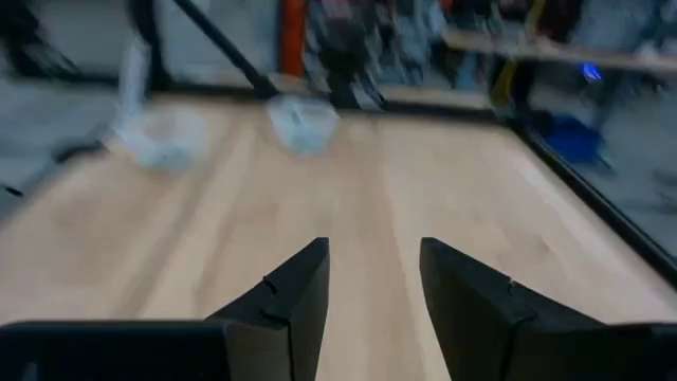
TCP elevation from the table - 182 millimetres.
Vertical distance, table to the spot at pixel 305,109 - 36 millimetres.
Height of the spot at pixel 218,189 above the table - 0 millimetres.
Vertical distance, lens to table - 259 millimetres.
